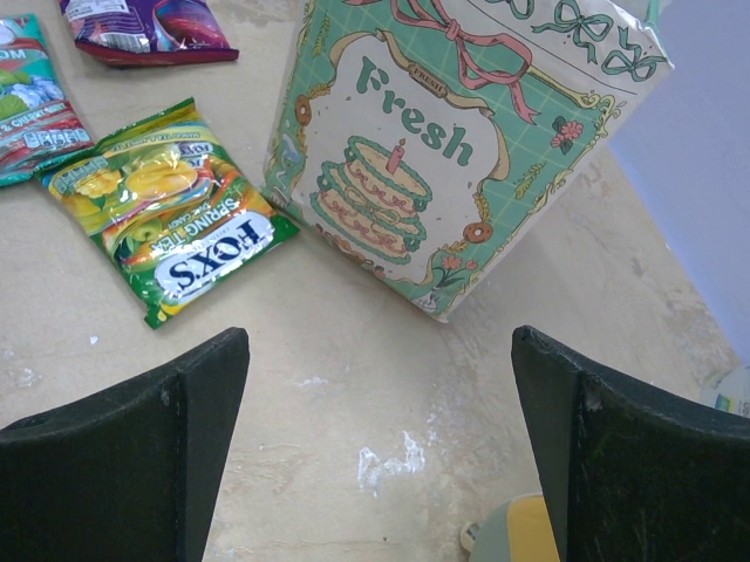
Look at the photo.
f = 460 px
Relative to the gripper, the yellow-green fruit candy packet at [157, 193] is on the left.
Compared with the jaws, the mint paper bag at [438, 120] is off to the right.
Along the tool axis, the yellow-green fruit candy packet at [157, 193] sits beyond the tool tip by 7.8 inches.
